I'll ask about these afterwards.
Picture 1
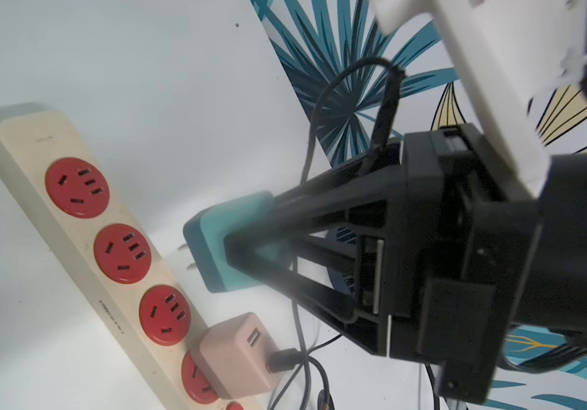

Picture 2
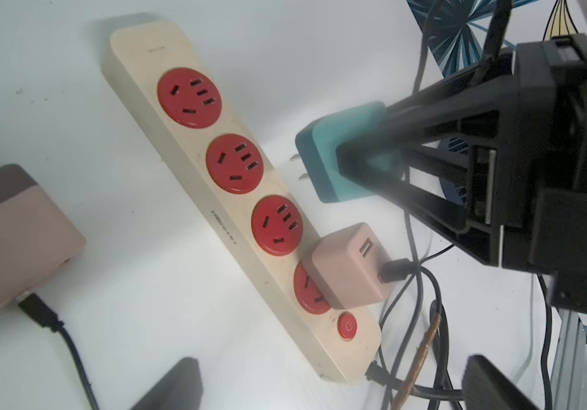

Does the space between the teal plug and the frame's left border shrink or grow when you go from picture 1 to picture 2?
Grow.
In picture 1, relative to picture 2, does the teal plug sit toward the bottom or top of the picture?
Bottom.
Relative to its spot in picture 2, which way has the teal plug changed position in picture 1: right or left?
Left.
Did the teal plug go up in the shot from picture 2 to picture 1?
No.
